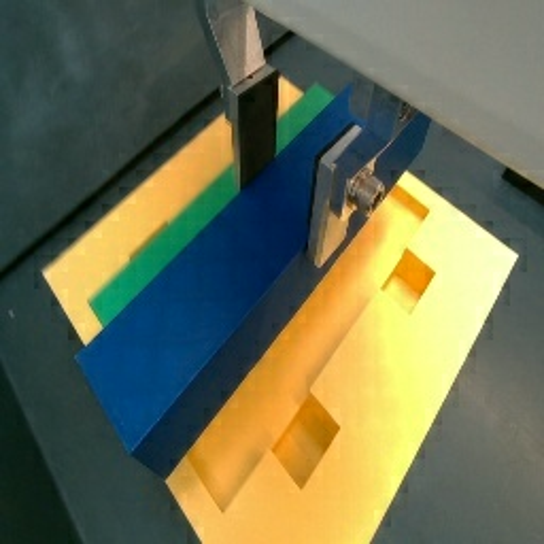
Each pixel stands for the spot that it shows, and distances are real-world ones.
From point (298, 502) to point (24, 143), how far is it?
1.012 feet

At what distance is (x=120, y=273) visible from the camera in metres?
0.19

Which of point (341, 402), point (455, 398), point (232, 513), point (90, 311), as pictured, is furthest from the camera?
point (455, 398)

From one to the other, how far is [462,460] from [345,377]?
10.3 cm

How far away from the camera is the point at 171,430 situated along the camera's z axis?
0.12m

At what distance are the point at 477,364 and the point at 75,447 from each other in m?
0.30

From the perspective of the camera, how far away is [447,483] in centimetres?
21.7

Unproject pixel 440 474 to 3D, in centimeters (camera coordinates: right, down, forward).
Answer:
(11.6, 10.0, 21.9)

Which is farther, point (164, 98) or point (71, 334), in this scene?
point (164, 98)

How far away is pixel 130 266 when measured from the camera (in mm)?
195

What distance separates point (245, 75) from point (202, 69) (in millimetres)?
265

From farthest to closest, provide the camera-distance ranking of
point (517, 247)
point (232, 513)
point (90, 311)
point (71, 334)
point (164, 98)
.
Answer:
point (164, 98) > point (517, 247) > point (71, 334) > point (90, 311) > point (232, 513)

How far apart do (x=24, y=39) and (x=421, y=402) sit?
1.211 feet

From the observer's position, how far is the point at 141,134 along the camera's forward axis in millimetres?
336

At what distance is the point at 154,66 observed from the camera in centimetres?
33.6

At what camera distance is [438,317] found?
206 mm

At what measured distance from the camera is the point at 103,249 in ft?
0.77

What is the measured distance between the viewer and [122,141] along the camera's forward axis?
327mm

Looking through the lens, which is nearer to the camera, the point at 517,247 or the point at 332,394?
the point at 332,394

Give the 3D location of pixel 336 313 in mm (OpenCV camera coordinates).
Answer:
(46, 19, 215)

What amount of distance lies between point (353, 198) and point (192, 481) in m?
0.14

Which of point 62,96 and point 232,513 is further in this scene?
point 62,96

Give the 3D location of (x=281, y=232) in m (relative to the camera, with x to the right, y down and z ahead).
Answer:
(0.007, -0.013, 0.139)
